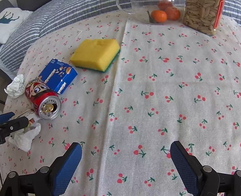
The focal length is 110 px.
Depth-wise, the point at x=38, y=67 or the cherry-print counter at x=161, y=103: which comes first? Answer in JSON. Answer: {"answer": "cherry-print counter at x=161, y=103"}
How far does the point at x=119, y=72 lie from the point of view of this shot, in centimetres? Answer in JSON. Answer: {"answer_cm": 21}
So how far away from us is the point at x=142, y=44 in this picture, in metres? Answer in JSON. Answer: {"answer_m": 0.23}
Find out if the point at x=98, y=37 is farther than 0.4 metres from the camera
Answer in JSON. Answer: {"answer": false}
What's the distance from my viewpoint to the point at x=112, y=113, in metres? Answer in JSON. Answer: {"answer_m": 0.18}
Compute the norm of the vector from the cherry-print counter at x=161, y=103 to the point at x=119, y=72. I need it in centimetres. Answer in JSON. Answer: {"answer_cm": 9}
